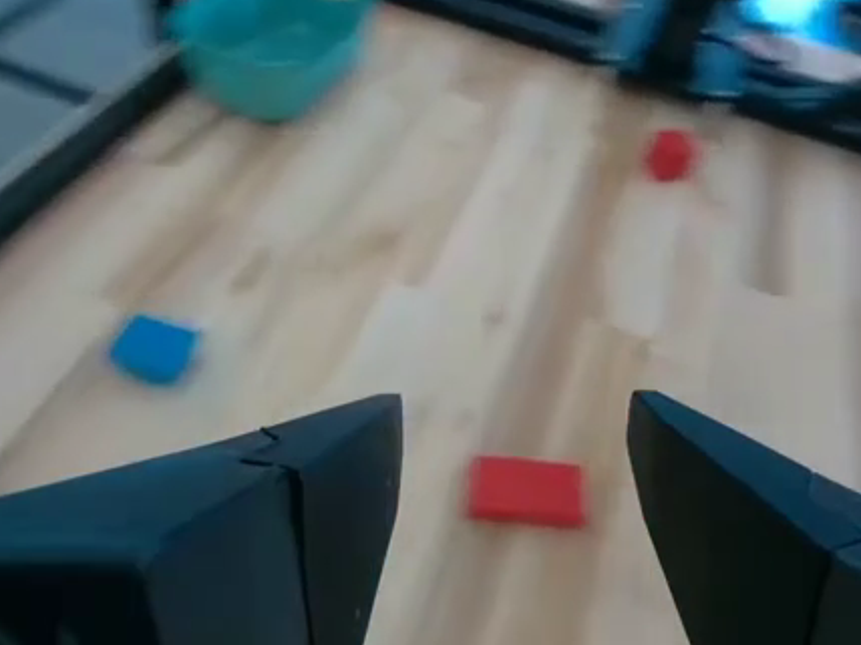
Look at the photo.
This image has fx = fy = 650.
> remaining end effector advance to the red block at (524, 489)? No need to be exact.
About 8 inches
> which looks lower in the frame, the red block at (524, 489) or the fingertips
The red block at (524, 489)
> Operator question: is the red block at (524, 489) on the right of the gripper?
Yes
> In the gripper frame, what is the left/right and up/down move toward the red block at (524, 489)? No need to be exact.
1 inch to the right and 6 inches down
